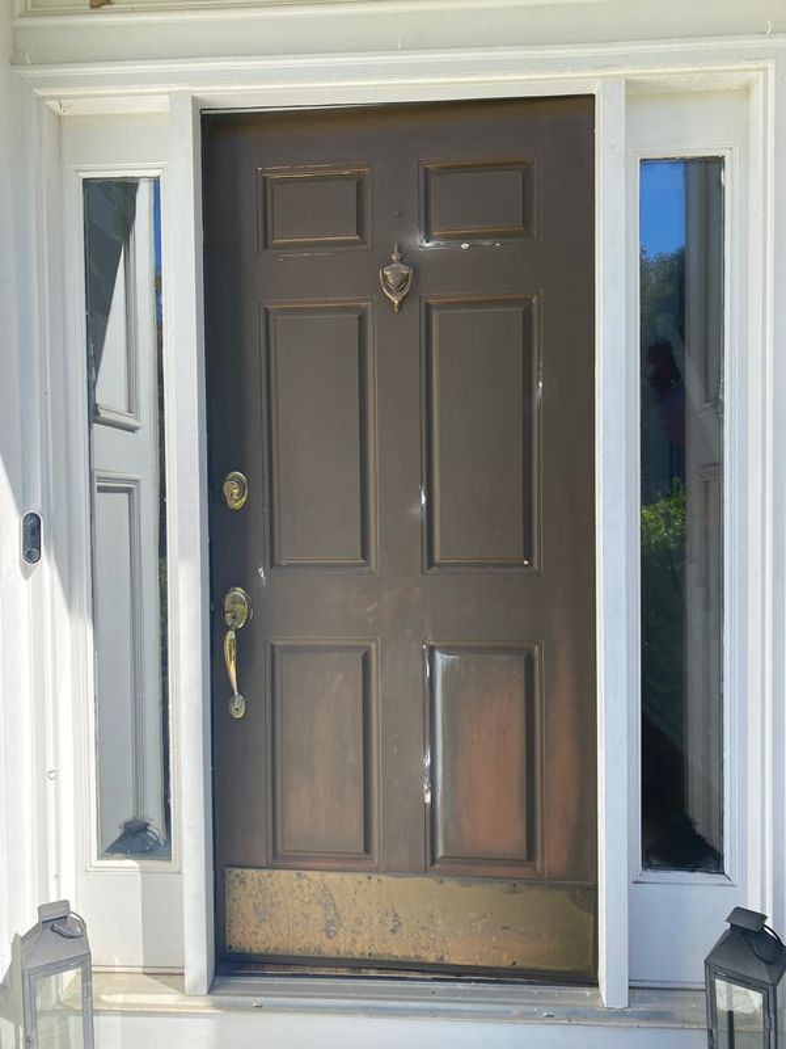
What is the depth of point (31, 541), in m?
1.774
